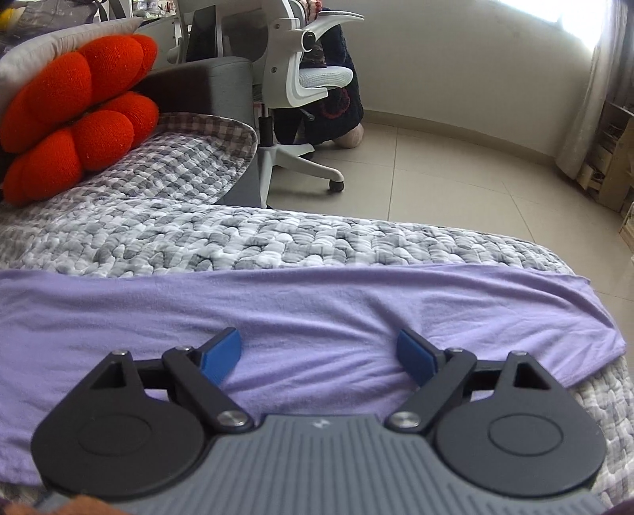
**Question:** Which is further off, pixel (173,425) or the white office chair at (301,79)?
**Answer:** It would be the white office chair at (301,79).

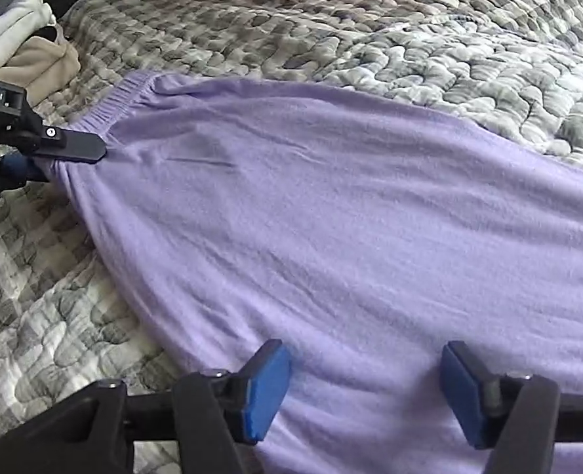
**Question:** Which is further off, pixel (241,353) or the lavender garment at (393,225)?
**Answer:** It would be the lavender garment at (393,225).

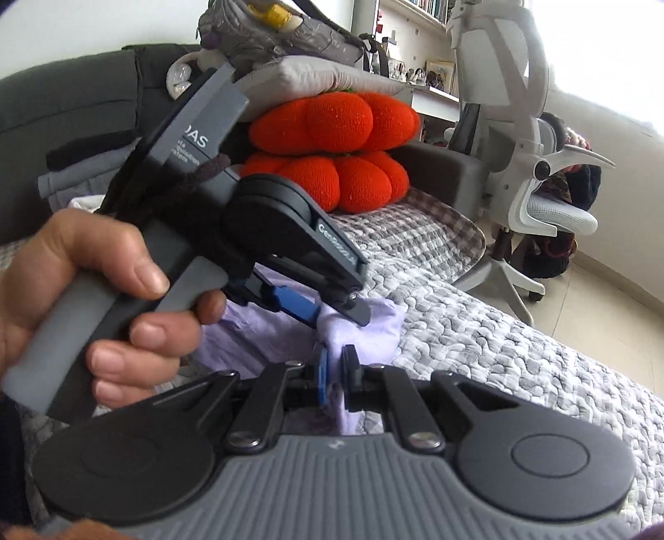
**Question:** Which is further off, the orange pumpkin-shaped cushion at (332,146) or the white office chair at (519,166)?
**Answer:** It would be the white office chair.

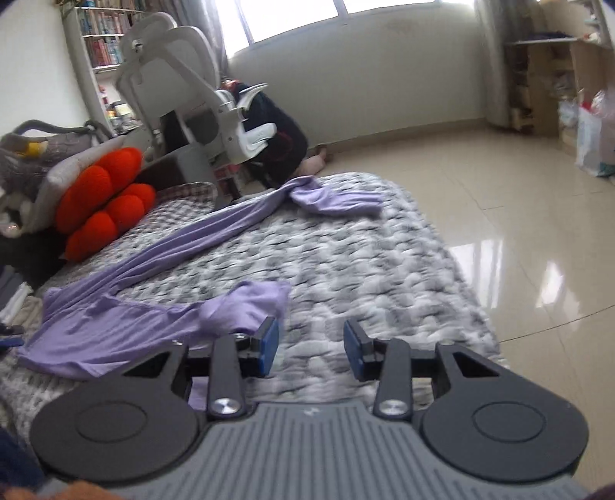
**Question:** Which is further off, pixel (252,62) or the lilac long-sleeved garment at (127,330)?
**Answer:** It would be pixel (252,62).

